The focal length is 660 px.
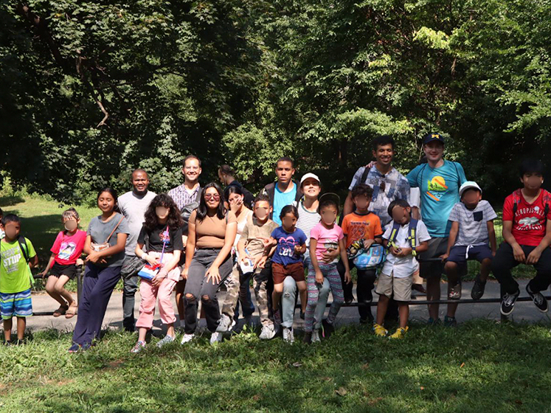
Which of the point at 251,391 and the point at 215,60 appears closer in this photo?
the point at 251,391

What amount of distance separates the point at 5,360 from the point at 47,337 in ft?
3.19

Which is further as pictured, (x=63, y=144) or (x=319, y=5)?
(x=319, y=5)

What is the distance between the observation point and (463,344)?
6746 mm

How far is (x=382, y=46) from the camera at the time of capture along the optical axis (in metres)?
29.2

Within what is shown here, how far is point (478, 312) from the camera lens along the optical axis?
28.2 ft

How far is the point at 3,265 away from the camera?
7705 millimetres

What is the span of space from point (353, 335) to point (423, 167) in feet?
7.09

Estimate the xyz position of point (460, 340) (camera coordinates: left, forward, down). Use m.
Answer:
(-1.93, 6.92, 1.39)

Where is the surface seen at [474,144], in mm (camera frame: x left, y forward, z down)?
(-9802, 32711, -3032)

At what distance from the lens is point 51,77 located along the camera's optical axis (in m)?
17.3

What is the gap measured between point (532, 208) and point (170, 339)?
14.0 ft

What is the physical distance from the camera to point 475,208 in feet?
24.6

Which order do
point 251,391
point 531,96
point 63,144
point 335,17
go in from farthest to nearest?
point 335,17
point 531,96
point 63,144
point 251,391

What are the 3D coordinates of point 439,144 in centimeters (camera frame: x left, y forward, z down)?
(-192, 777, -73)

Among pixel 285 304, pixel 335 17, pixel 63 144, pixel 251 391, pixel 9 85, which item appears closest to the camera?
pixel 251 391

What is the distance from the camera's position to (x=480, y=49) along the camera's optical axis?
89.7ft

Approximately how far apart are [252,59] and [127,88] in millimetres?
4053

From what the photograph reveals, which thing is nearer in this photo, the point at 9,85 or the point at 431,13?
the point at 9,85

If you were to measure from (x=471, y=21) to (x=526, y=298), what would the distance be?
22770mm

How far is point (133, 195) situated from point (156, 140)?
31.4ft

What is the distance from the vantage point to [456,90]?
102ft

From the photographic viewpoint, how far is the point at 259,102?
103 ft
